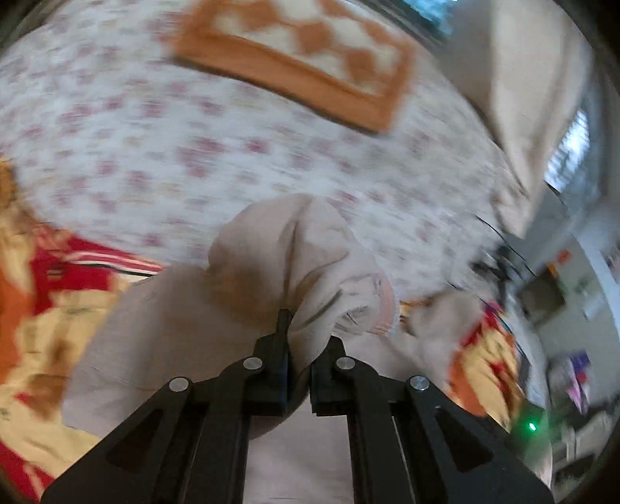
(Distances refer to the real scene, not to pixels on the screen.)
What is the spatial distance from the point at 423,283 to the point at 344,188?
332mm

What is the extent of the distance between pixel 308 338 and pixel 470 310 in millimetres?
580

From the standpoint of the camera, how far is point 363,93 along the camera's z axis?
320 mm

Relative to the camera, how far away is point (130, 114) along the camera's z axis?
0.23 meters

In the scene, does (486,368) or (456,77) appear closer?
(456,77)

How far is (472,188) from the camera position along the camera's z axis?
1.738 ft

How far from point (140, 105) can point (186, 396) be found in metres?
0.38

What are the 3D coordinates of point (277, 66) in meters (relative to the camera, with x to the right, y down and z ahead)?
(-0.043, -0.265, 0.266)

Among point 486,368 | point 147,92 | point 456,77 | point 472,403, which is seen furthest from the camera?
point 486,368

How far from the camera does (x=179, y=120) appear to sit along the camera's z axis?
269 millimetres

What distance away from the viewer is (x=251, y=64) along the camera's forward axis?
254 mm

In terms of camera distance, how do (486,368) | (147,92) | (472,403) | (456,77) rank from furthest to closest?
(486,368) > (472,403) > (456,77) > (147,92)

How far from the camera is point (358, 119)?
13.48 inches

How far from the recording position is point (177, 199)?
0.30 metres

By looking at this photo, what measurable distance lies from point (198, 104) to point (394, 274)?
1.599 ft

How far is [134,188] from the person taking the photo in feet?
0.88

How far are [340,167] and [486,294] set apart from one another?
24.30 inches

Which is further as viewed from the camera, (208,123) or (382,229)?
(382,229)

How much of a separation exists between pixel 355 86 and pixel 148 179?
0.34 metres

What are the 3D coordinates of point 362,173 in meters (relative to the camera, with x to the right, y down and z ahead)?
(0.099, -0.146, 0.424)

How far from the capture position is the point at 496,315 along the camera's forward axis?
1.751 feet

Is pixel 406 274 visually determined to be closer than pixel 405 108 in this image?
No

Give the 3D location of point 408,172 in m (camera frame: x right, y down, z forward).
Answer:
(0.206, -0.165, 0.450)
